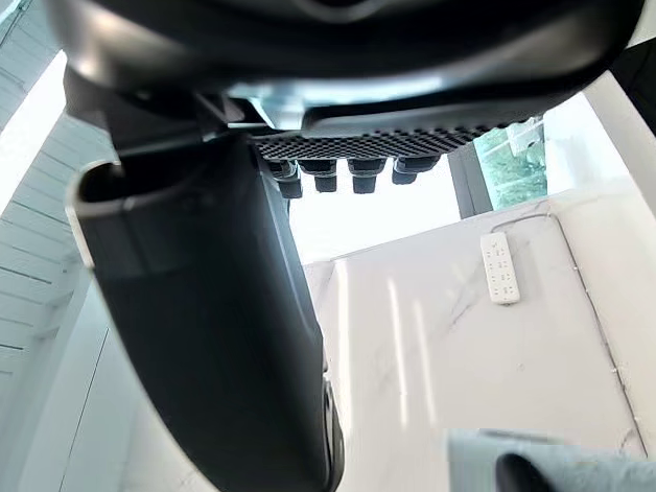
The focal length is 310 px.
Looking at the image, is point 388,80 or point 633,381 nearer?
point 388,80

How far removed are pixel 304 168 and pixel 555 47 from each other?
0.373 feet

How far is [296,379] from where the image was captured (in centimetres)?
6.3

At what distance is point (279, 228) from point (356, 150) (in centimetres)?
4.0

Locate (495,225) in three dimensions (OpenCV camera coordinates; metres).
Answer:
(0.517, -0.065, 0.956)

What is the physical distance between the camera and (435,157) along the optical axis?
0.106 meters

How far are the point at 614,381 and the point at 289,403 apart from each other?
85.5 centimetres

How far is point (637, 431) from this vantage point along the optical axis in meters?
0.541

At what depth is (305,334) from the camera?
6.9 cm

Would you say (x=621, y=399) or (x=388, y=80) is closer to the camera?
(x=388, y=80)

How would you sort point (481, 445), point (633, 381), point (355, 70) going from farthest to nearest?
point (633, 381) > point (481, 445) > point (355, 70)

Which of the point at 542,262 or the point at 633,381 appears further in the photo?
the point at 542,262

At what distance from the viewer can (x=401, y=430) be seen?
833 mm

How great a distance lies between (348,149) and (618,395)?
846 millimetres

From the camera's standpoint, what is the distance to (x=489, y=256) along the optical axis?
896 millimetres

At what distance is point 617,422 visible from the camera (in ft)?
1.947

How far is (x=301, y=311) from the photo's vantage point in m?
0.069

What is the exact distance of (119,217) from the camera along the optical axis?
46 mm

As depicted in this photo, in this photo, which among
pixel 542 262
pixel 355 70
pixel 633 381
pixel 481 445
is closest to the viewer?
pixel 355 70

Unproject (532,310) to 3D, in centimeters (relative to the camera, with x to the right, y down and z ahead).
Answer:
(51.6, 16.3, 78.1)

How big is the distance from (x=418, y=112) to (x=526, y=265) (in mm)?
953

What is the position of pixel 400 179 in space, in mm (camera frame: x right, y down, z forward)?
(33, -31, 143)

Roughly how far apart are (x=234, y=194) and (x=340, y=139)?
0.120 ft
